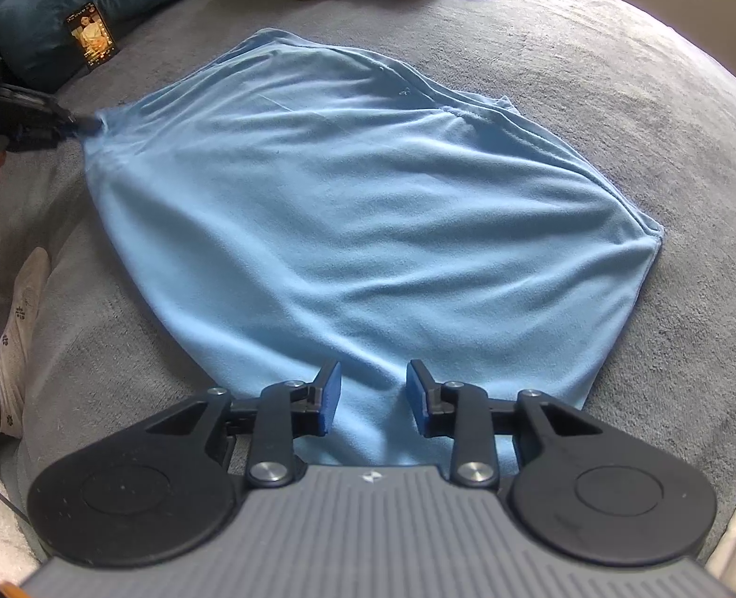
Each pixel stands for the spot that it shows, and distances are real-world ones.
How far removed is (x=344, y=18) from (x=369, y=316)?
0.390 meters

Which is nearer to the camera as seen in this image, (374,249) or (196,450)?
(196,450)

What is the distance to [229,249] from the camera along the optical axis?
201mm

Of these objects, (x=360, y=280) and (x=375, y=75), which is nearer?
(x=360, y=280)

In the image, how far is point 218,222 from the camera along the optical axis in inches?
8.30

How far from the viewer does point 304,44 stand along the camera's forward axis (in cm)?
29.9

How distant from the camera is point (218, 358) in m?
0.173

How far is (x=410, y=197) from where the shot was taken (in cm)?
20.5

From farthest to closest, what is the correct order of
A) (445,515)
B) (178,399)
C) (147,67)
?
(147,67), (178,399), (445,515)

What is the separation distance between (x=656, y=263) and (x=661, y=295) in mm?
23

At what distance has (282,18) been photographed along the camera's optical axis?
0.354m

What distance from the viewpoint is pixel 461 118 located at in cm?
23.2

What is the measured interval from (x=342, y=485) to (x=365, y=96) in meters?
0.276

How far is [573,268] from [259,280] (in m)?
0.178

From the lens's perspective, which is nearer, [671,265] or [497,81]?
[671,265]

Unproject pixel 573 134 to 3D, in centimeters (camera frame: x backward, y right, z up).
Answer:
(-22.8, 16.9, 13.3)

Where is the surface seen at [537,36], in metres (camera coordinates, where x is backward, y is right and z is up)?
(-0.303, 0.209, 0.321)

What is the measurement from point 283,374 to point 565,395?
5.42 inches

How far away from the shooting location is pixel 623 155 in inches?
8.60

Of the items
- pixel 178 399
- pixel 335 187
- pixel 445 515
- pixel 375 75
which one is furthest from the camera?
pixel 375 75

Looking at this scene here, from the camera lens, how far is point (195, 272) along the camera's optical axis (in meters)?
0.200

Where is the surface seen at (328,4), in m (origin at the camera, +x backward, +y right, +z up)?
(-0.360, -0.057, 0.410)

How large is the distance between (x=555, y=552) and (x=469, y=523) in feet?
0.049
